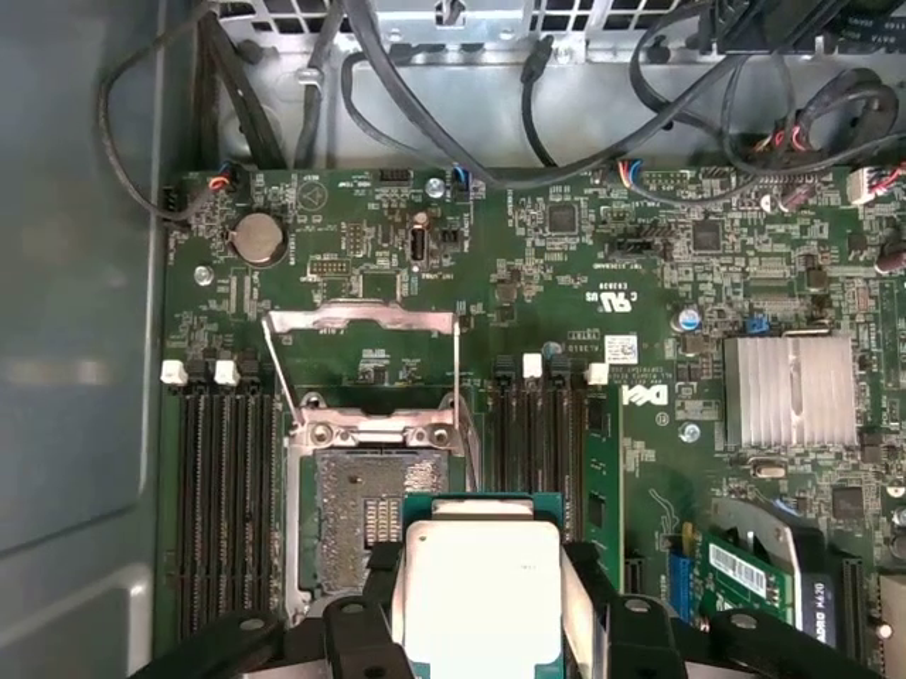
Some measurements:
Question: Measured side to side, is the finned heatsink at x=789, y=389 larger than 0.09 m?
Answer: No.

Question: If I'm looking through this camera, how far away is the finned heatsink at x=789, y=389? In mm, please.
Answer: 210

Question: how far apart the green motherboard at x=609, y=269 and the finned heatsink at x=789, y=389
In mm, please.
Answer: 81

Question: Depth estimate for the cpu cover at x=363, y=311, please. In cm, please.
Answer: 22.6

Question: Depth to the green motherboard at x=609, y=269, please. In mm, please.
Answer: 226

